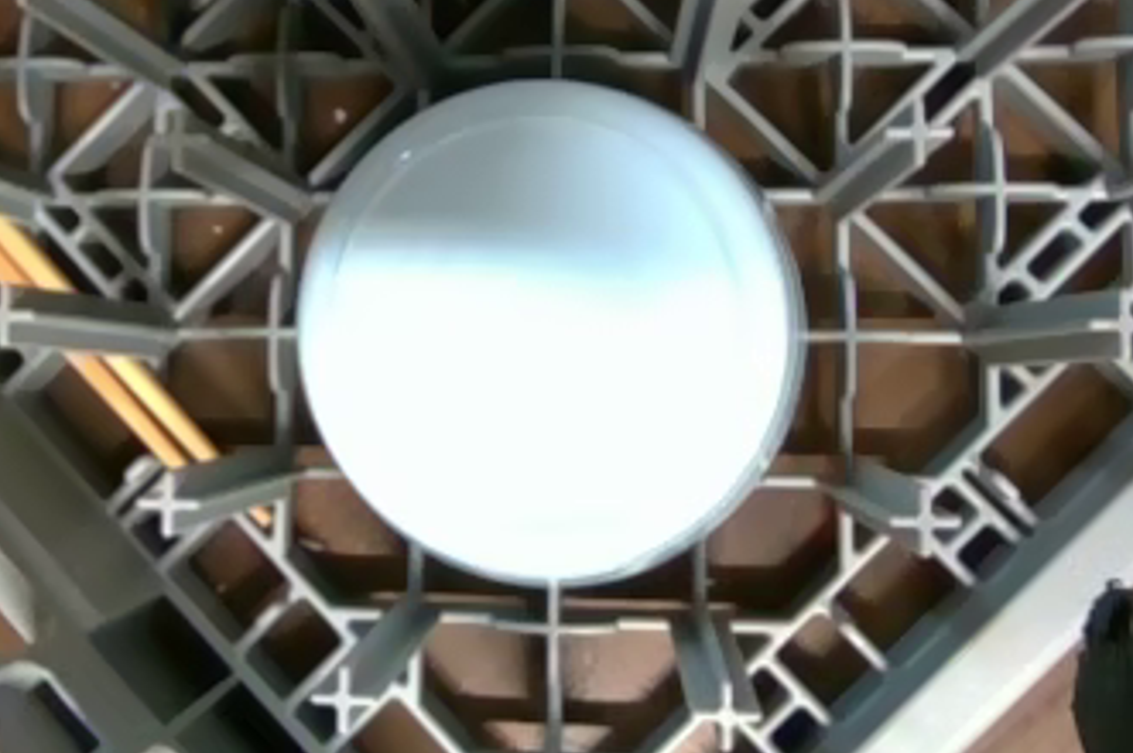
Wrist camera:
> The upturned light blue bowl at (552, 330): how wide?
101 mm.
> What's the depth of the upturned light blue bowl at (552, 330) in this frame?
219 mm.
